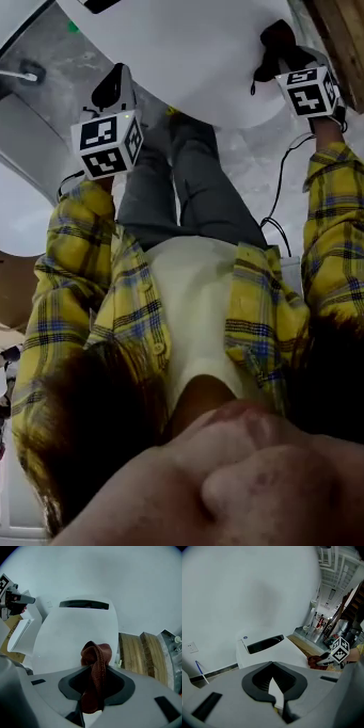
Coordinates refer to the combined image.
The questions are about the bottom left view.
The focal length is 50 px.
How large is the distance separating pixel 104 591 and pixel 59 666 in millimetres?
547

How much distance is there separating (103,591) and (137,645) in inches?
29.67

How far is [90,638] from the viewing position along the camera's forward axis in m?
0.20

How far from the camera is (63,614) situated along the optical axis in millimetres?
257

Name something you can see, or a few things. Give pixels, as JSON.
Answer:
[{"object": "dark red woven cloth", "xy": [97, 651]}]

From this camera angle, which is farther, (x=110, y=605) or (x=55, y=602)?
(x=55, y=602)

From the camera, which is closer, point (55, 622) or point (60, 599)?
point (55, 622)

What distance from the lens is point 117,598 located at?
366 millimetres

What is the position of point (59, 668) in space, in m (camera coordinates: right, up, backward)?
(-0.108, -0.104, -0.152)

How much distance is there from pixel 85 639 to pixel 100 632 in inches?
2.42

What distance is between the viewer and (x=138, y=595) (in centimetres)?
27.8

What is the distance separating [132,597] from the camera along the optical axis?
12.41 inches

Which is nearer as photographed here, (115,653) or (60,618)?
(115,653)

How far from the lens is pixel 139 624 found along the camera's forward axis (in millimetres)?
495

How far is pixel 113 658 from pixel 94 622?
159 millimetres

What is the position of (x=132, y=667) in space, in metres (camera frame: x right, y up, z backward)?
(0.437, -0.327, -0.429)

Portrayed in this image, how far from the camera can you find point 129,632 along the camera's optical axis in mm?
651

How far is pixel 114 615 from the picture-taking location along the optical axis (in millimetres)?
245
